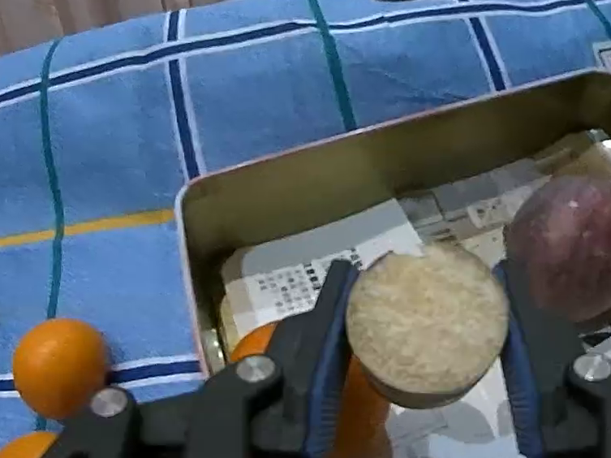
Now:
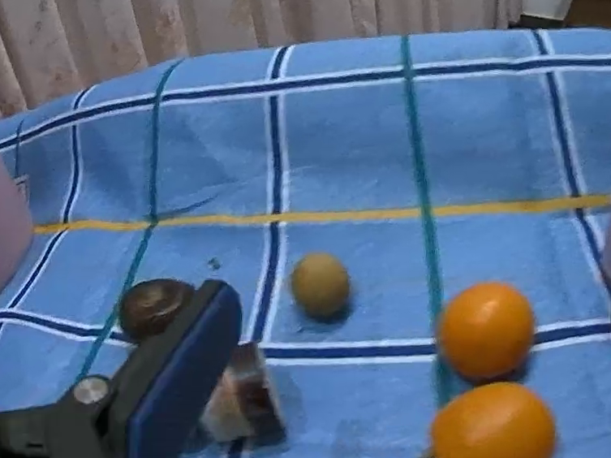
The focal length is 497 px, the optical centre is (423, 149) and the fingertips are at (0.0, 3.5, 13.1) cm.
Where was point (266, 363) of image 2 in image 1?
out of view
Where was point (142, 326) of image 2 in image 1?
out of view
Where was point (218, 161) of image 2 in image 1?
out of view
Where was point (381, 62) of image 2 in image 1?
[30, 74]
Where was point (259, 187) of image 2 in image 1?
out of view
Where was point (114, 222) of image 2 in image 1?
out of view
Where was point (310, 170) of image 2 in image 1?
out of view
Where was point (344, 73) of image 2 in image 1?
[0, 92]
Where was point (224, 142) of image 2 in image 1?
out of view
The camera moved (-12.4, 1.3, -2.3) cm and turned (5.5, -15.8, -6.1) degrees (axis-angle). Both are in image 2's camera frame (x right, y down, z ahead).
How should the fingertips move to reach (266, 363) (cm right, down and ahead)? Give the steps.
In image 1: out of view, so can't triangulate
Depth by eye ≈ 18.2 cm
Right of the camera ≈ -6.4 cm
Down from the camera ≈ 8.7 cm
Offset = (right, down, depth) - fingertips = (-6.4, 8.7, 18.2) - (0.0, 3.5, 13.1) = (-6.4, 5.2, 5.1) cm
If I closed now, would that point be between the fingertips? no
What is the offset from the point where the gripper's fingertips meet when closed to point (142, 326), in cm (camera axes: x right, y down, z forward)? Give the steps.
In image 1: out of view, so can't triangulate
Depth by eye ≈ 17.2 cm
Right of the camera ≈ -11.6 cm
Down from the camera ≈ 7.3 cm
Offset = (right, down, depth) - fingertips = (-11.6, 7.3, 17.2) - (0.0, 3.5, 13.1) = (-11.6, 3.8, 4.1) cm
If I closed now, would that point be between the fingertips? no
